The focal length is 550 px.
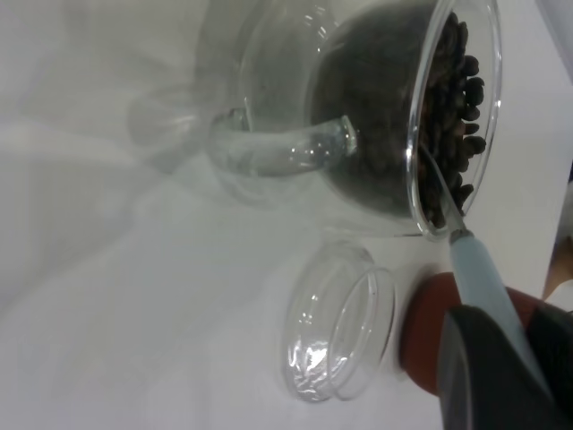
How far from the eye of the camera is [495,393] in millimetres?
81

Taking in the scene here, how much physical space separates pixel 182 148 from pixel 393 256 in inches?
8.11

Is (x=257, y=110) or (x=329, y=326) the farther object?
(x=329, y=326)

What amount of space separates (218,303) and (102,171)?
0.266ft

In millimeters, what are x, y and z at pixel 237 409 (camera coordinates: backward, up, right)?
(-255, -87, -25)

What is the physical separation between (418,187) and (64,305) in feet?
0.378

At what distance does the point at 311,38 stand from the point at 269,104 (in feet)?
0.128

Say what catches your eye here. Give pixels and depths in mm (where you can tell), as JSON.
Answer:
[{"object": "coffee cup", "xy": [286, 151], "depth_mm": 152}, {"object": "spoon handle", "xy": [479, 278]}, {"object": "red cup", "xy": [421, 341], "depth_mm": 385}]

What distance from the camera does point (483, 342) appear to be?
90 millimetres

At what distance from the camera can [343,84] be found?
0.178 m

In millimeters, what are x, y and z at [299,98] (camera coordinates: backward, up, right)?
(-242, 54, 3)

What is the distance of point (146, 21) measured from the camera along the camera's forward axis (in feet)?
0.561

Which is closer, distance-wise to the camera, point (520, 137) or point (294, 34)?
point (294, 34)

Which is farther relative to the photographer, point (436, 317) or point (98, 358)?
point (436, 317)

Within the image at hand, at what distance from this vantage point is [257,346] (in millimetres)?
256

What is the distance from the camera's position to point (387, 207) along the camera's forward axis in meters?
0.184

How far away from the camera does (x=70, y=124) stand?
15.7 centimetres

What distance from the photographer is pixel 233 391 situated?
0.248 m
